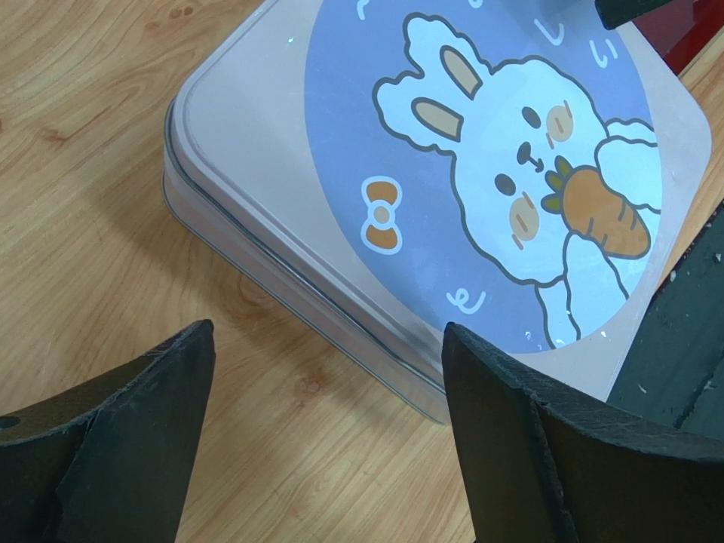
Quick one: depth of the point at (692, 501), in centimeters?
It's roughly 5 centimeters from the lens.
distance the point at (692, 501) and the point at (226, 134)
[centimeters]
roughly 13 centimeters
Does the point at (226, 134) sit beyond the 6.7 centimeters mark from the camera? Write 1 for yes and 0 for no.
1
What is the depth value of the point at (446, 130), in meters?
Maybe 0.17 meters.
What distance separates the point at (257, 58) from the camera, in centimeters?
About 14 centimeters.
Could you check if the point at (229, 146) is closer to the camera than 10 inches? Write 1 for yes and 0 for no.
1
